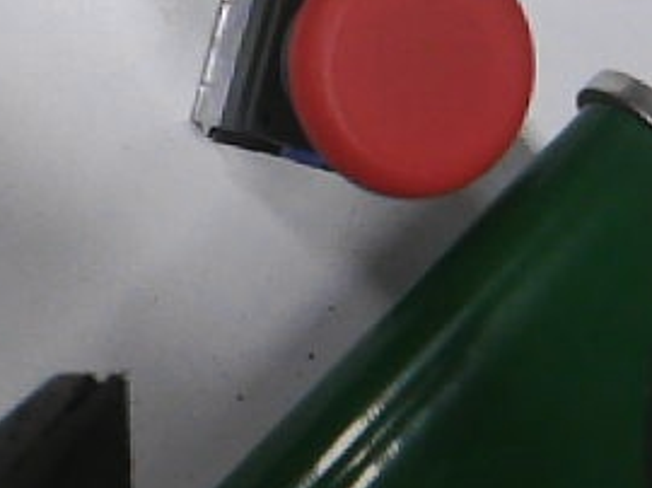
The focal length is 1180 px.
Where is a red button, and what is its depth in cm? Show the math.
Pixel: (411, 39)
Opposite edges: (288, 66), (532, 66)
Apparent span = 532 − 288 = 244 px
Actual span ≈ 3.7 cm
Depth = focal length × actual span ÷ apparent span = 1180 × 3.7 ÷ 244 = 17.9 cm
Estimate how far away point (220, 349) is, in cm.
24.1
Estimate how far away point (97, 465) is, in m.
0.108
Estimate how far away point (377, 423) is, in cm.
18.1
